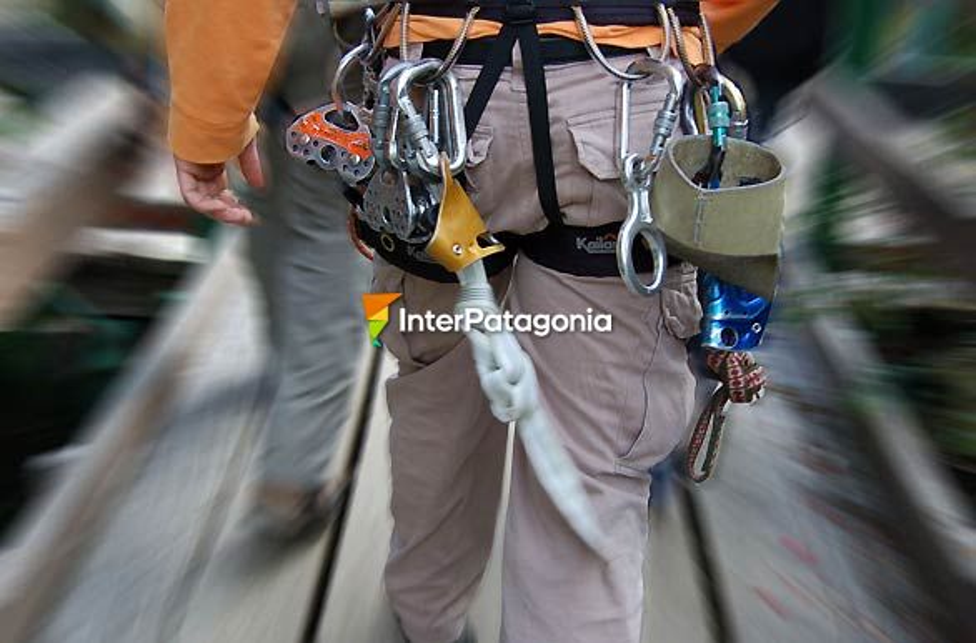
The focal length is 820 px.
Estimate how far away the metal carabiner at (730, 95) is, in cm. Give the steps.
Edges: (709, 68), (709, 132)
Physical size: about 7.2 cm
Size in pixels = 132 - 68 = 64 px
Depth = focal length * physical size / size in pixels = 820 * 7.2 / 64 = 92.2 cm
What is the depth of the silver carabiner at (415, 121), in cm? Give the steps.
Edges: (421, 60), (419, 175)
Physical size: about 12.8 cm
Size in pixels = sqrt((421 - 419)^2 + (175 - 60)^2) = 115 px
Depth = focal length * physical size / size in pixels = 820 * 12.8 / 115 = 91.3 cm
